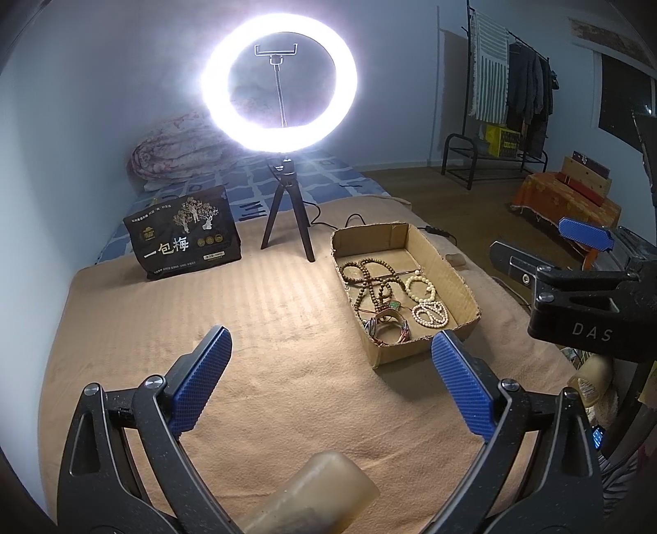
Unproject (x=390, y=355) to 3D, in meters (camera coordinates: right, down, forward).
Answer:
(0.076, 0.119, 0.292)

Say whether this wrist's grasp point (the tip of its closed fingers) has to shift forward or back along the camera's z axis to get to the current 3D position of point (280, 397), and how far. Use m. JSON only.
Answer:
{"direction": "forward", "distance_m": 0.155}

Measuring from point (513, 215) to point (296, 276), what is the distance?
162.5 centimetres

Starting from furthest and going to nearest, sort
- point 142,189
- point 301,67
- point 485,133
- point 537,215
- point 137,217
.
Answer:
point 485,133 > point 537,215 > point 142,189 > point 137,217 > point 301,67

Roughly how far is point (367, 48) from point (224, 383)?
200.5cm

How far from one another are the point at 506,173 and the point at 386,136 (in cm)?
142.5

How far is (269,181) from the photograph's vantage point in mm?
927

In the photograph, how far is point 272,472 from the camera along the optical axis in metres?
0.20

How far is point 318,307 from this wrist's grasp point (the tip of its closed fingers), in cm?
28.2

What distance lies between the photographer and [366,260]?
0.48 m

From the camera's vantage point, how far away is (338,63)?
1.093ft

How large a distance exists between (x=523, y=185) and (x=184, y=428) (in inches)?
72.90

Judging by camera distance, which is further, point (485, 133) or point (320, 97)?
point (485, 133)

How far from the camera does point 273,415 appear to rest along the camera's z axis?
0.871 feet

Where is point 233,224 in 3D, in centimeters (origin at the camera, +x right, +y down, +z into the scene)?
(-19.5, -7.1, 48.8)

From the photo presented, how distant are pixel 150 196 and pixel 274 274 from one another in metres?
0.89

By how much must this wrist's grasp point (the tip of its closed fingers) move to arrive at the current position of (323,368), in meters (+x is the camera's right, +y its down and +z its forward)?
(-0.007, 0.113, 0.191)

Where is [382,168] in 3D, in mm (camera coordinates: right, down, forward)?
(439, -749, 1972)

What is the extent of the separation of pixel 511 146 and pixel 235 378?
2.50 metres

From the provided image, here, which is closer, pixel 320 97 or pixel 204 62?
pixel 320 97

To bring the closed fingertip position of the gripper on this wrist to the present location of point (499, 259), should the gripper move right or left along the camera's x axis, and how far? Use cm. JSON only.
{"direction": "right", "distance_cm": 10.4}

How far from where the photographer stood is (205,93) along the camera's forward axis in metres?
0.32

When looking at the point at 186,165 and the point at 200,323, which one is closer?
the point at 200,323

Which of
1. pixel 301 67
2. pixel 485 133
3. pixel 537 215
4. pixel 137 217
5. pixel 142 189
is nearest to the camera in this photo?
pixel 301 67

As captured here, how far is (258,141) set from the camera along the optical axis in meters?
0.40

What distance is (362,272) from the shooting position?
442 mm

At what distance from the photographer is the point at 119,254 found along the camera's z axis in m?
0.58
